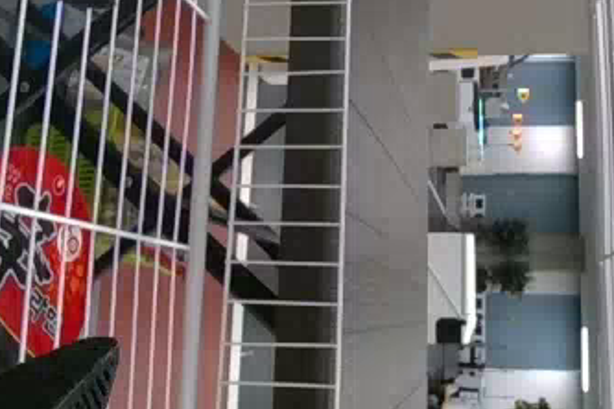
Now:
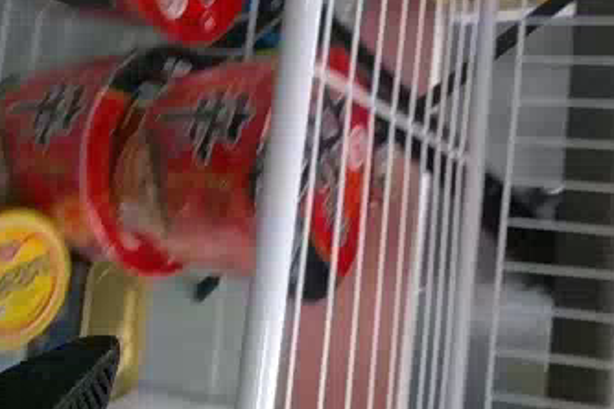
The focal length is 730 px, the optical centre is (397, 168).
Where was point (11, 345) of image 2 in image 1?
out of view
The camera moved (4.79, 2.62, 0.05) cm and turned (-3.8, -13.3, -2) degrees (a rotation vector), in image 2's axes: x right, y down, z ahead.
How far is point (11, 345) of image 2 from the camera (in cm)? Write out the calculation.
In image 1: out of view, so can't triangulate
Depth ≈ 37.9 cm
